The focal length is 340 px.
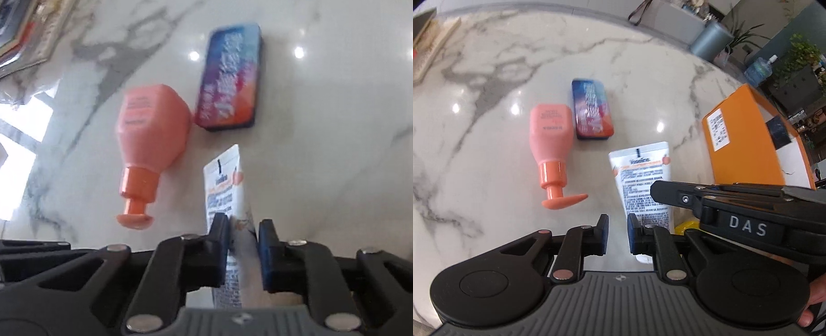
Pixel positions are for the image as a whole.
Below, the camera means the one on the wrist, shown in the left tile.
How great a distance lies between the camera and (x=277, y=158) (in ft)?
0.739

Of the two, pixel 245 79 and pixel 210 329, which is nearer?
pixel 210 329

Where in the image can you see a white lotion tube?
(225, 184)

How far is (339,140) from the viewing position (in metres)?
0.210

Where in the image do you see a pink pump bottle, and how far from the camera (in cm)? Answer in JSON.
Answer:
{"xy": [151, 129], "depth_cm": 22.8}

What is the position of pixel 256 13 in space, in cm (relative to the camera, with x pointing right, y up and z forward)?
(4.3, 13.9, 28.1)

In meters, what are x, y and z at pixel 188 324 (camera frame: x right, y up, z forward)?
(-0.004, -0.029, 0.058)

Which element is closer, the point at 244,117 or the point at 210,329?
the point at 210,329

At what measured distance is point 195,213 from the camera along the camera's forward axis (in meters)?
0.238

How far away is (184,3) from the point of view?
33.0cm

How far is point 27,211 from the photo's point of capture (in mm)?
325

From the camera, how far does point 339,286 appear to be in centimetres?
7.0

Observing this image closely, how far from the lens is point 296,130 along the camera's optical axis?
0.226m

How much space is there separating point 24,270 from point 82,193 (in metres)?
0.147

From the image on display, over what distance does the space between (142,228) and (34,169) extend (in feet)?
0.620

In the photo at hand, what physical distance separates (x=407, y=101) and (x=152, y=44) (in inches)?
9.60

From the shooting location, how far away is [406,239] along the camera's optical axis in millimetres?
171

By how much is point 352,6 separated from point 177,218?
0.725 feet

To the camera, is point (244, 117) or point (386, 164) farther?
point (244, 117)
